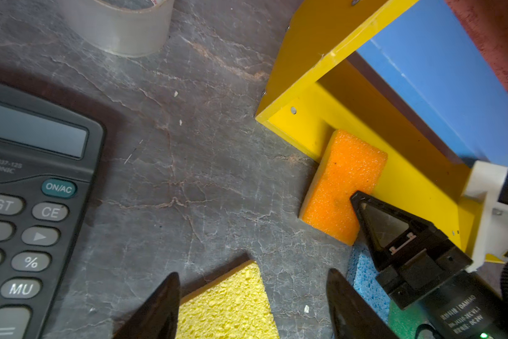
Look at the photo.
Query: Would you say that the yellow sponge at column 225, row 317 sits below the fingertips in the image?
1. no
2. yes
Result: 2
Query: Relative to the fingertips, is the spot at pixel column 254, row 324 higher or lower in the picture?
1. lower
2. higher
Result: 1
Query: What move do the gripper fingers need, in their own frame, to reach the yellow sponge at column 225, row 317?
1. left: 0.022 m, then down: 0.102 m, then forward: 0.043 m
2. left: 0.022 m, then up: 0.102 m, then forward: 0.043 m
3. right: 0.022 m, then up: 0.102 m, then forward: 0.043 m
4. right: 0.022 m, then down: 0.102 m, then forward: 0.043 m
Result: 1
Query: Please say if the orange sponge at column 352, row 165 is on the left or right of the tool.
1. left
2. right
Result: 2
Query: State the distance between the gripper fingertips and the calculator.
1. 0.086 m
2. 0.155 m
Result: 2
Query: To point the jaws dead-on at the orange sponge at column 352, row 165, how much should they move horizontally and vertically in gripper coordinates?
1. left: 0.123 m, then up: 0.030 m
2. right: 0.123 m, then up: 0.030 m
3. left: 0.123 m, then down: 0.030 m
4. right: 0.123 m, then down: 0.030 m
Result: 4
